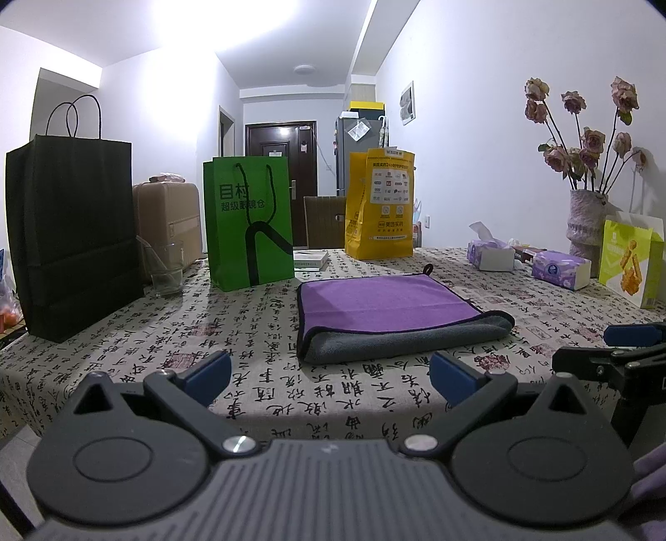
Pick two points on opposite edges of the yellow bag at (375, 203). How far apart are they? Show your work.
Actual span ≈ 18.7 cm
Opposite edges: (347, 203), (412, 204)
Span in pixels = sqrt((412 - 347)^2 + (204 - 203)^2) = 65 px
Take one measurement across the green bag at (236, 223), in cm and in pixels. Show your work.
Actual span ≈ 17.9 cm
Opposite edges: (205, 225), (290, 220)
Span in pixels = sqrt((290 - 205)^2 + (225 - 220)^2) = 85 px
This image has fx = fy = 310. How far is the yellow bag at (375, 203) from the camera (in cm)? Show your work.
Depth = focal length * actual span / span in pixels = 310 * 18.7 / 65 = 89.2 cm
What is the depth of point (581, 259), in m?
0.547
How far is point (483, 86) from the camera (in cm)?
119.7
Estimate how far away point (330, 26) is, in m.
2.409
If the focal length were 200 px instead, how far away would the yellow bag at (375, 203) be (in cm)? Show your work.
Depth = focal length * actual span / span in pixels = 200 * 18.7 / 65 = 57.5 cm
